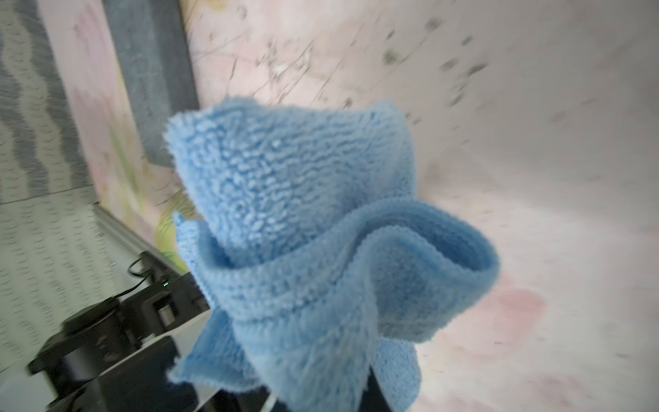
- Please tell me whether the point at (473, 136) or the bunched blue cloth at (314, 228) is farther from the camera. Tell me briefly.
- Probably the point at (473, 136).
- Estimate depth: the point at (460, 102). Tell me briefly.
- Approximately 12.7 centimeters.
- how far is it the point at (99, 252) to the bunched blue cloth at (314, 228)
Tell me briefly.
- The distance is about 73.8 centimeters.
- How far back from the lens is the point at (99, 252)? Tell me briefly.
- Close to 55.0 centimeters.
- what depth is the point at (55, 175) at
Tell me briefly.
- Depth: 45.6 centimeters.
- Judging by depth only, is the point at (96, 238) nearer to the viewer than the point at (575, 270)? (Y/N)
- N
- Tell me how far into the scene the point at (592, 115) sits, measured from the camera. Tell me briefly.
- About 10.4 centimeters.
